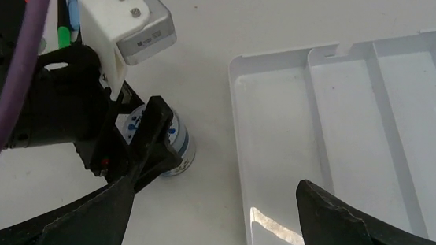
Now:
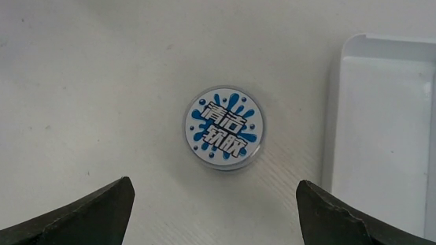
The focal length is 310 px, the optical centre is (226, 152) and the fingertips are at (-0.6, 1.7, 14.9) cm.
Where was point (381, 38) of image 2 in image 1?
[252, 56]
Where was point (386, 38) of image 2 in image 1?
[256, 55]
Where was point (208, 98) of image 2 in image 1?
[137, 115]
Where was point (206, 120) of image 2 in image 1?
[139, 130]
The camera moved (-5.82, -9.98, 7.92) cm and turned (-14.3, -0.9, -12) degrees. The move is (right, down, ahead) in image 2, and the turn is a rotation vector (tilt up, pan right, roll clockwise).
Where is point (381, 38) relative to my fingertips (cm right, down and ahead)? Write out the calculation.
Same point in image 1: (252, 56)
Lens distortion: small
With the camera's turn undone = (252, 56) rotated by (14.3, 0.9, 12) degrees = (291, -28)
Shift in x = 291 - 381 = -90 px
Pixels from centre = 291 - 226 = 65 px
Depth = (focal length * move right - pixels from centre * move ahead) / shift = (310 * (-5.82) - 65 * 7.92) / (-90) = (-1804.2 - 514.8) / (-90) = -2319 / (-90) = 25.8 cm
Right of the camera ~ 13.0 cm
Down from the camera ~ -9.7 cm
From the fingertips = (right, down, depth) - fingertips = (13.0, -9.7, 25.8) - (-0.6, 1.7, 14.9) = (13.6, -11.4, 10.9) cm
Is that point where the fingertips would close? no
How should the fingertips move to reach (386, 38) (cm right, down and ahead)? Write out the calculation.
Same point in image 1: (256, 55)
Lens distortion: small
With the camera's turn undone = (256, 55) rotated by (14.3, 0.9, 12) degrees = (295, -29)
Shift in x = 295 - 386 = -91 px
Pixels from centre = 295 - 226 = 69 px
Depth = (focal length * move right - pixels from centre * move ahead) / shift = (310 * (-5.82) - 69 * 7.92) / (-91) = (-1804.2 - 546.48) / (-91) = -2350.68 / (-91) = 25.8 cm
Right of the camera ~ 13.5 cm
Down from the camera ~ -9.7 cm
From the fingertips = (right, down, depth) - fingertips = (13.5, -9.7, 25.8) - (-0.6, 1.7, 14.9) = (14.1, -11.4, 10.9) cm
Is that point where the fingertips would close? no
